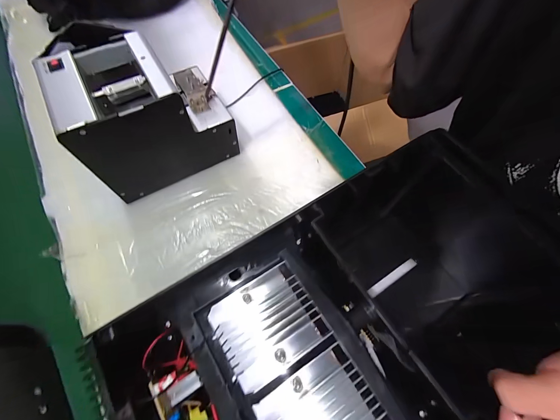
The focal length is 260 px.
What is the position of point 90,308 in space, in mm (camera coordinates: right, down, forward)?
(-225, 118, 305)

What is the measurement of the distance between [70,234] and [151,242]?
109 mm

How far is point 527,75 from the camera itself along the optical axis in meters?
0.207

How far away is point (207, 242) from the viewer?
34.4 centimetres

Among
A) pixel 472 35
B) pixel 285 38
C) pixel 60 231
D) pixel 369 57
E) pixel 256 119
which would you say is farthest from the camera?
pixel 285 38

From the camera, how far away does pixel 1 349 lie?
0.247 m

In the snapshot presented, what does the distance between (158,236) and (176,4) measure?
54.3 centimetres

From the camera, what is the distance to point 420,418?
0.658 feet

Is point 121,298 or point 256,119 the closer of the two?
point 121,298

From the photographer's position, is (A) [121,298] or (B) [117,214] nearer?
(A) [121,298]

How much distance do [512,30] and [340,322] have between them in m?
0.264

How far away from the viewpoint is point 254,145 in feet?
1.378

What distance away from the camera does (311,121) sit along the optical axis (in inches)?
17.75

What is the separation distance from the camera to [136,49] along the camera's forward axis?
298 mm

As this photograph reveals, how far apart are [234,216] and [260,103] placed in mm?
222

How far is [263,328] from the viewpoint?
8.27 inches

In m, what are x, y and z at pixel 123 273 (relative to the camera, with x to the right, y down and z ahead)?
(-0.198, 0.080, 0.323)

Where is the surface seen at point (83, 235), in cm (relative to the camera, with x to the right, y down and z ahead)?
(-26.3, 3.4, 34.3)

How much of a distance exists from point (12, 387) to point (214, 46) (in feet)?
2.057

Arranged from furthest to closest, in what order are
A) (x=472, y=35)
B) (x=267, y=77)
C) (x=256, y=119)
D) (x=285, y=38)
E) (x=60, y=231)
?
1. (x=285, y=38)
2. (x=267, y=77)
3. (x=256, y=119)
4. (x=60, y=231)
5. (x=472, y=35)

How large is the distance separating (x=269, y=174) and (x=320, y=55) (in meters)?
1.297

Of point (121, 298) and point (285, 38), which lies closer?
point (121, 298)

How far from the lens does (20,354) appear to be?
0.856 feet
